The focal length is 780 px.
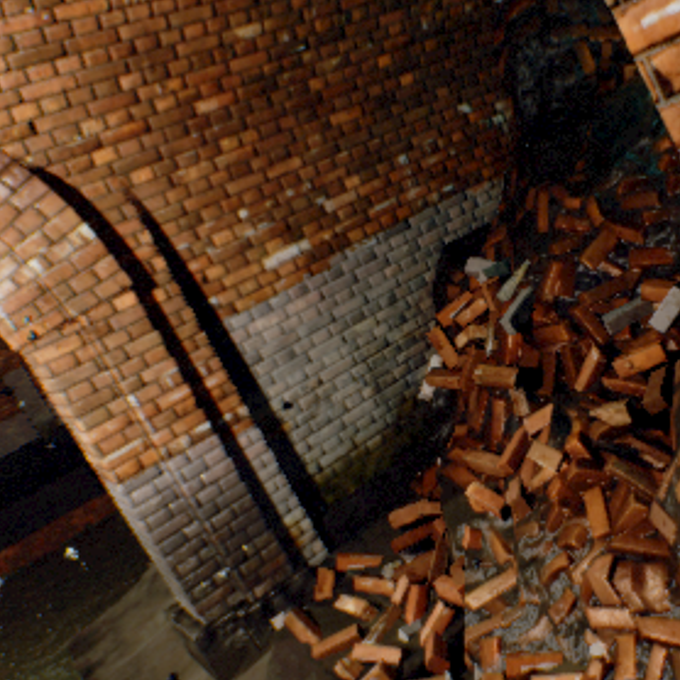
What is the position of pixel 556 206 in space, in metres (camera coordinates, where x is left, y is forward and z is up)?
(-1.48, 5.15, 0.91)

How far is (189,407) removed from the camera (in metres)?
5.32

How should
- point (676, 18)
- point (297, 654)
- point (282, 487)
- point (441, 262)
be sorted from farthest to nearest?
point (441, 262) → point (282, 487) → point (297, 654) → point (676, 18)

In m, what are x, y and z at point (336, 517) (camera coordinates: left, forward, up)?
(-0.02, 5.86, -1.31)

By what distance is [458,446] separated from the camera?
5.22 m

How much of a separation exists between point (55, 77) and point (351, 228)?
214cm

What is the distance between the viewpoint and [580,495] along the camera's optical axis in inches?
161

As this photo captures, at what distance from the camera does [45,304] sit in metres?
5.16

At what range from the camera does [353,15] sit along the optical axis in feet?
19.2

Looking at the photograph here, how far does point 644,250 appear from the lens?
185 inches

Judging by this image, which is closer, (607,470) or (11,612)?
(607,470)

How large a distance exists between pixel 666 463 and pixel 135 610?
212 inches

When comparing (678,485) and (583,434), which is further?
(583,434)

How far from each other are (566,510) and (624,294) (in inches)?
60.5

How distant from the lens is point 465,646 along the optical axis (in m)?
4.43

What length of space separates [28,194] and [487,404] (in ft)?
9.82

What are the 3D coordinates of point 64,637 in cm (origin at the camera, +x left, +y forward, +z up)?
(525, 1713, -597)

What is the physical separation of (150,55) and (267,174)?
3.49 ft

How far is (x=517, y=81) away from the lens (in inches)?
258

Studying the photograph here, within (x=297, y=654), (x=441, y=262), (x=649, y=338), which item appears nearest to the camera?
(x=649, y=338)

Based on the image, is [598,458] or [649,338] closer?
[598,458]

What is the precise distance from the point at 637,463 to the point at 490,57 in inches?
159

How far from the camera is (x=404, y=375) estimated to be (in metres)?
6.27
